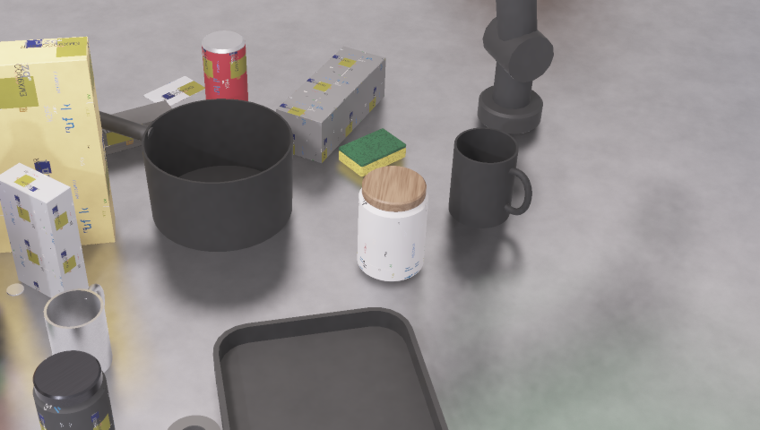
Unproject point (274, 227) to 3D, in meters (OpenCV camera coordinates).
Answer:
(-0.142, 0.016, 1.457)

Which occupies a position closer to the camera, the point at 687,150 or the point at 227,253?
the point at 227,253

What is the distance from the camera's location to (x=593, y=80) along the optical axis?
1.813 m

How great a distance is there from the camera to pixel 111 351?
1271 mm

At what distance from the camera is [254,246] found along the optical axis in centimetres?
144.5

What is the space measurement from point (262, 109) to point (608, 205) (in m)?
0.510

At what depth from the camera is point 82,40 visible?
1.304 metres

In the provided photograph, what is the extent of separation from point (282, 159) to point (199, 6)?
675mm

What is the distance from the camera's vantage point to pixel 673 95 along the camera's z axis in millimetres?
1784

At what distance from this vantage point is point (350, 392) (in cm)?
124.2

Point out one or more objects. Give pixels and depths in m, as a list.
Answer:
- jar [72,393]: 1.064 m
- box [42,231]: 1.280 m

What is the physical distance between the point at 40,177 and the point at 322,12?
820 mm

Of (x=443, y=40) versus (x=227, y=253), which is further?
(x=443, y=40)

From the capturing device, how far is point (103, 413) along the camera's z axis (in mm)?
1103

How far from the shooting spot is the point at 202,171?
1567 millimetres

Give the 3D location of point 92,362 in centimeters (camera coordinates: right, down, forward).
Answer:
(-29.2, 15.0, 109.8)

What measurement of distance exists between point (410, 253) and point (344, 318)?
0.127 meters

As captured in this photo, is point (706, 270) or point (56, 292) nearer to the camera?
point (56, 292)
